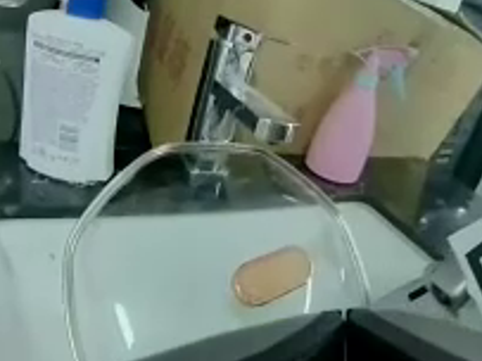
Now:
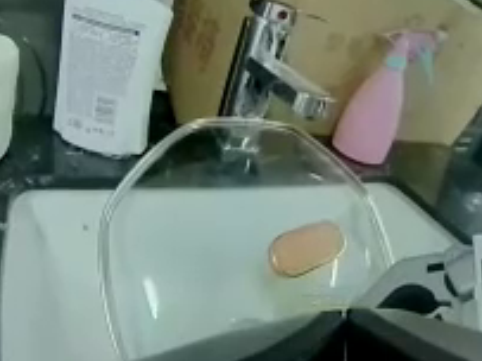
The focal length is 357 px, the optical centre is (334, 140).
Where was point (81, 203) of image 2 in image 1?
[47, 231]
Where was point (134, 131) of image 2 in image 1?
[98, 158]
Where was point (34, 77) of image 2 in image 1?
[5, 101]
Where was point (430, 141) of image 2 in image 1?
[407, 155]
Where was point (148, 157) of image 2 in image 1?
[113, 184]
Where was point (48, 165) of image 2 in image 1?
[16, 192]
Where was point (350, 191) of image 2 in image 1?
[322, 212]
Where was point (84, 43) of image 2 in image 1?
[46, 72]
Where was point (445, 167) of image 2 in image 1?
[423, 182]
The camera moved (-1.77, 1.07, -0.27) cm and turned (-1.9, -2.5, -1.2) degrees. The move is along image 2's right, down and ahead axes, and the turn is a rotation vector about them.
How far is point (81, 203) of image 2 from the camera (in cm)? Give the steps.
Same point in image 1: (47, 231)
Lens distortion: too large to triangulate
Depth ≈ 26.5 cm
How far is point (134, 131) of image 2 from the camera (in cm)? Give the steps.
Same point in image 1: (98, 158)
Lens distortion: too large to triangulate
Depth ≈ 30.5 cm
